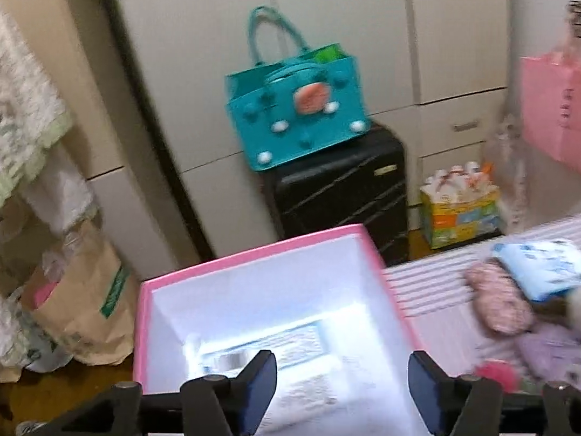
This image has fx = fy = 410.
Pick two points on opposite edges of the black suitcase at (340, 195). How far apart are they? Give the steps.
Real span ≈ 36.1 cm
Edge pixels: (265, 199), (406, 193)
Span in pixels = √((406 - 265)² + (199 - 193)²) = 141 px
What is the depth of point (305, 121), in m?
0.862
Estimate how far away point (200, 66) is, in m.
0.851
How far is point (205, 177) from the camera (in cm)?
104.9
